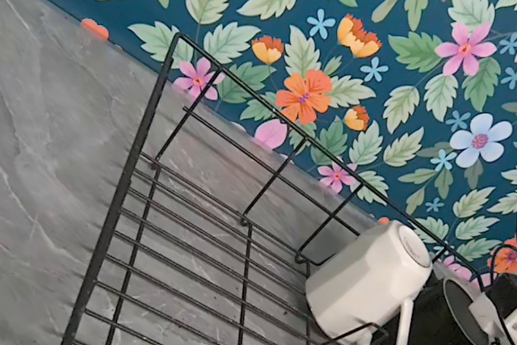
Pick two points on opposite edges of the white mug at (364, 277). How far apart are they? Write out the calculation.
Real size ≈ 9.3 cm
Opposite edges: (338, 252), (410, 323)
Apparent size = √((410 - 338)² + (323 - 252)²) = 101 px
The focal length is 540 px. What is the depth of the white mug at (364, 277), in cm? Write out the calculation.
Depth = focal length × real size / apparent size = 540 × 9.3 / 101 = 49.7 cm
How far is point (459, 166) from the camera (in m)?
0.821
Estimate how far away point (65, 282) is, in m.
0.408
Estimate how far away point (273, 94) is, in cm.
71.5
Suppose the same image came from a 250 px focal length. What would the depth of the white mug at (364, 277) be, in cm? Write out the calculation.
Depth = focal length × real size / apparent size = 250 × 9.3 / 101 = 23.0 cm
